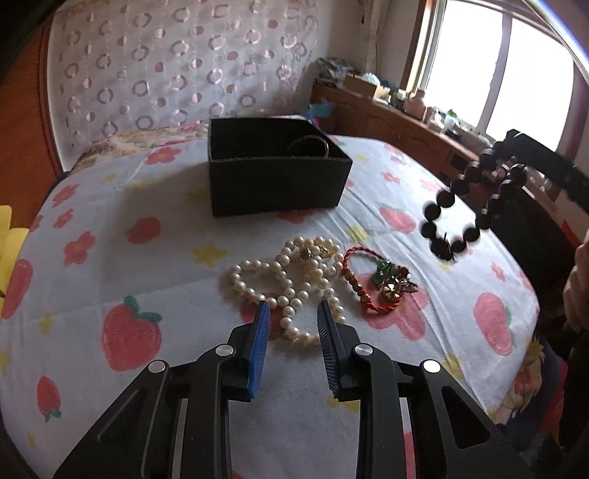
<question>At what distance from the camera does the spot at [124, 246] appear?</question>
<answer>15.2 centimetres</answer>
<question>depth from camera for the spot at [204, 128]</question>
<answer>104.0 centimetres</answer>
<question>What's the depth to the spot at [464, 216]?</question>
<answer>28.5 centimetres</answer>
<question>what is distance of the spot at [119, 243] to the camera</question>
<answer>15.3 centimetres</answer>
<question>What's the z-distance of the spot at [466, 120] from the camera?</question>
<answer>112.7 centimetres</answer>
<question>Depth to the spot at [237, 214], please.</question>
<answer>19.4 centimetres</answer>
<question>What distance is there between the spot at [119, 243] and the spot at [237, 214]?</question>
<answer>11.3 centimetres</answer>
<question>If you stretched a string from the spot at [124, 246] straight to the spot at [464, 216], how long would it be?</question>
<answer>43.9 centimetres</answer>
